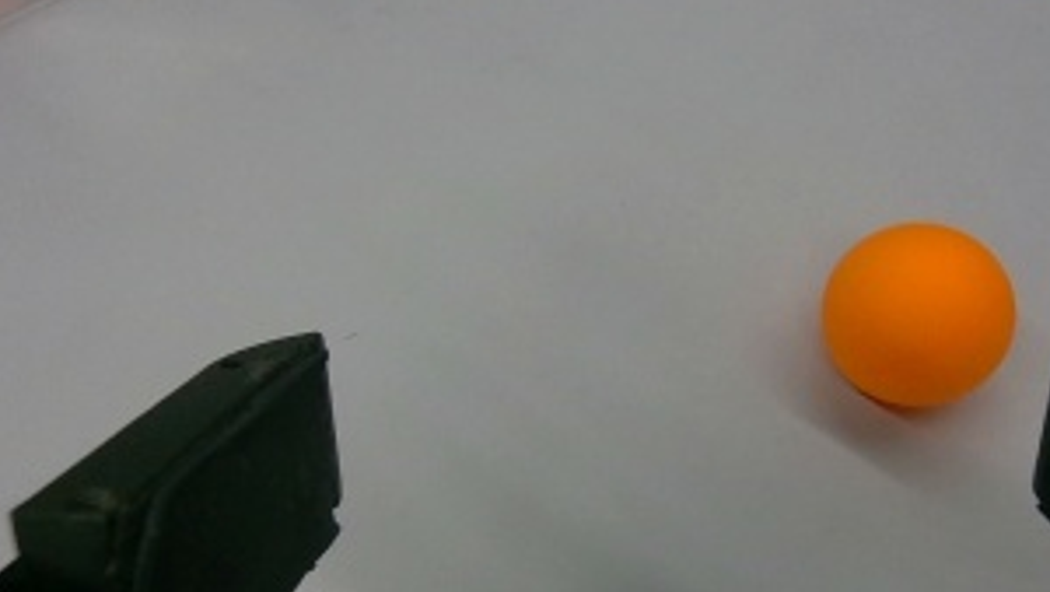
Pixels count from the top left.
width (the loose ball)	3.9 cm
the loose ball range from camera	14.9 cm
